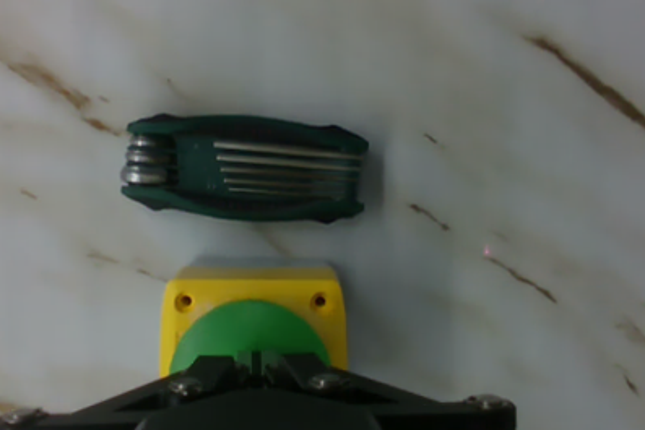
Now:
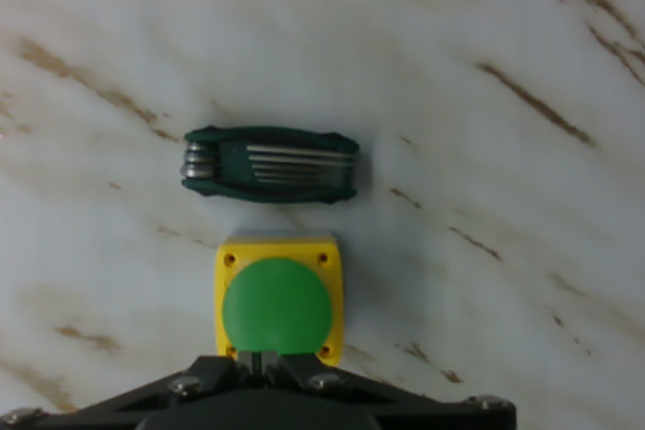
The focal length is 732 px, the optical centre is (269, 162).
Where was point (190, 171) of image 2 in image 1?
[134, 174]
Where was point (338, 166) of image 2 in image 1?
[340, 171]
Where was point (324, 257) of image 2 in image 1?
[320, 299]
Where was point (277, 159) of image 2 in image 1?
[254, 161]
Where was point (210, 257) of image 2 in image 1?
[157, 295]
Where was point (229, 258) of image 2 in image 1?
[183, 300]
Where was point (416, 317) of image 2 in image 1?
[441, 380]
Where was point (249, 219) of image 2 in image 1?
[214, 243]
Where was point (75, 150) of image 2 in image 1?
out of view
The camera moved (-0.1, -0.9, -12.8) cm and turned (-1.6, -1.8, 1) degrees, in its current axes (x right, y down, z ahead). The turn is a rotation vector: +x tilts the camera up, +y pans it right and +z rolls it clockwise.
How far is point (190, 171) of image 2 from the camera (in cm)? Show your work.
Match in image 1: (134, 174)
Lens distortion: small
Without the rotation = (134, 174) rotated by (1.6, 1.8, -1) degrees = (158, 156)
Parallax in x = 158 - 190 = -32 px
Pixels from centre = 158 - 269 = -111 px
Depth = (focal length * move right - pixels from centre * move ahead) / parallax = (732 * (-0.1) - (-111) * (-12.8)) / (-32) = (-73.2 - 1420.8) / (-32) = -1494 / (-32) = 46.7 cm
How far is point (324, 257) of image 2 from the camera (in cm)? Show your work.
Match in image 1: (320, 299)
Lens distortion: small
Without the rotation = (320, 299) rotated by (1.6, 1.8, -1) degrees = (345, 277)
Parallax in x = 345 - 324 = 21 px
Pixels from centre = 345 - 269 = 76 px
Depth = (focal length * move right - pixels from centre * move ahead) / parallax = (732 * (-0.1) - 76 * (-12.8)) / 21 = (-73.2 - (-972.8)) / 21 = 899.6 / 21 = 42.8 cm
